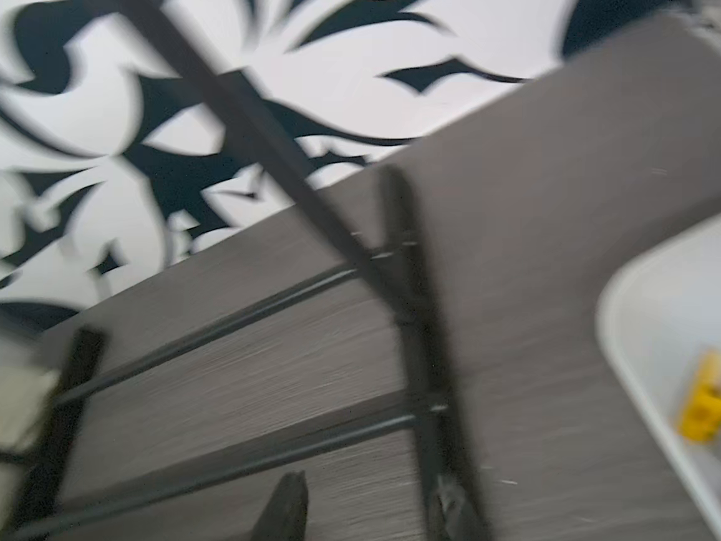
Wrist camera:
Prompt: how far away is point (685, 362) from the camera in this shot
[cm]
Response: The camera is 26.7 cm from point (685, 362).

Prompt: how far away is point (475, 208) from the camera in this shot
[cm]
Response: The camera is 43.2 cm from point (475, 208).

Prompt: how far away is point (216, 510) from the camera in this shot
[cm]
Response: The camera is 42.6 cm from point (216, 510).

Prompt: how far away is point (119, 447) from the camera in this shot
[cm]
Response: The camera is 56.0 cm from point (119, 447).

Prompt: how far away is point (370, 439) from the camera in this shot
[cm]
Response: The camera is 35.3 cm from point (370, 439).

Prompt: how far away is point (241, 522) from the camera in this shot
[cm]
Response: The camera is 40.4 cm from point (241, 522).

